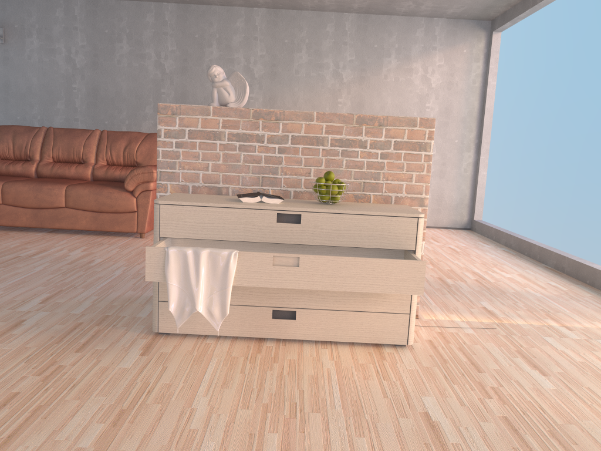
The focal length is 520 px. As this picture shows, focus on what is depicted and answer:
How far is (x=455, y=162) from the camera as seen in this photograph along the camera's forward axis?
631 cm

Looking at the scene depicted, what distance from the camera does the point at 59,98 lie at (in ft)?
20.3

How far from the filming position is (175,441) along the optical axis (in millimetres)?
1518

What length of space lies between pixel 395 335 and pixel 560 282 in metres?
2.10

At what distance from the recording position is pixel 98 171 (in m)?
5.17

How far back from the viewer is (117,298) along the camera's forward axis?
9.42ft

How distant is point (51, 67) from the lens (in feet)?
20.1

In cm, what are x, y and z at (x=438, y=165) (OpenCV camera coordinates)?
(168, -72, 631)

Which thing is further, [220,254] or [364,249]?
[364,249]

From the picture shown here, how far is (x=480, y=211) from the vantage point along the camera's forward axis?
248 inches

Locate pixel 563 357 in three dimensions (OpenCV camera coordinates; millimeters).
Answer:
(1179, 594, 2337)

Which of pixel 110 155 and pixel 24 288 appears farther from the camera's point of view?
pixel 110 155

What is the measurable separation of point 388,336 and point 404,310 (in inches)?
5.4

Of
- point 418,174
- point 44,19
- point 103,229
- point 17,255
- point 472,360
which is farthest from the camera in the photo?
point 44,19

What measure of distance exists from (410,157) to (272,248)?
0.87m

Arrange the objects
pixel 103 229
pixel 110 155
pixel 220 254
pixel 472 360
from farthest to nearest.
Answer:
1. pixel 110 155
2. pixel 103 229
3. pixel 472 360
4. pixel 220 254

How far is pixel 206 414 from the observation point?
1676 millimetres

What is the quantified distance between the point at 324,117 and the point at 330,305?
964mm

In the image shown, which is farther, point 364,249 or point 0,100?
point 0,100

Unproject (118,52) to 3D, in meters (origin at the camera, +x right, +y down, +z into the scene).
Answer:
(-2.14, -2.03, 6.12)

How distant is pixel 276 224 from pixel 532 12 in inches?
170

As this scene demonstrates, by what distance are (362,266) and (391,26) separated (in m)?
4.79

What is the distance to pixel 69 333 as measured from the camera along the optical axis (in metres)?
2.31
